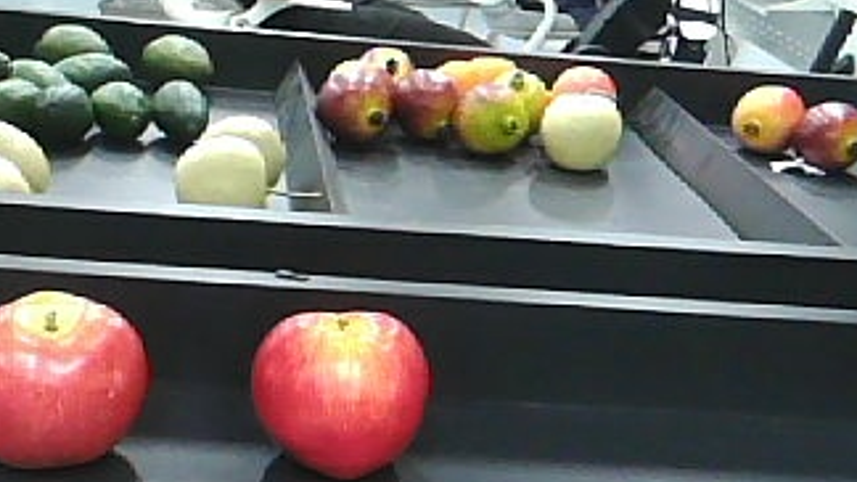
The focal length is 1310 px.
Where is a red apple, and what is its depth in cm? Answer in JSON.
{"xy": [51, 372], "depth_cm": 67.8}
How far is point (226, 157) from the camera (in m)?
1.056
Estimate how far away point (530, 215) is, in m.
1.234
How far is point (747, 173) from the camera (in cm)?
127.7
